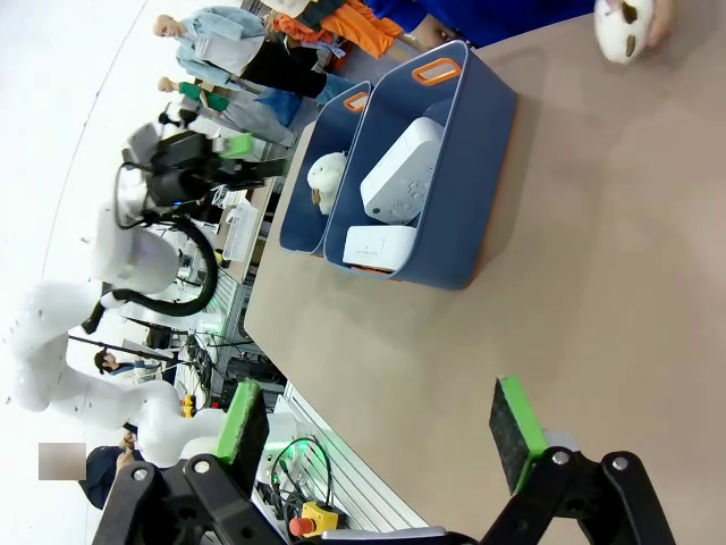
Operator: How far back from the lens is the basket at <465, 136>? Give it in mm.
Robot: Roughly 384 mm from the viewpoint.
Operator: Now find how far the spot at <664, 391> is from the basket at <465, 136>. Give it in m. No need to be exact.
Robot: I'd say 0.29 m.
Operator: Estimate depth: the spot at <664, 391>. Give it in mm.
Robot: It's 232 mm away.
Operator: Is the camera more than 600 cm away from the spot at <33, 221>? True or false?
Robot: False
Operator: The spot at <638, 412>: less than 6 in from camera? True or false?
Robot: False
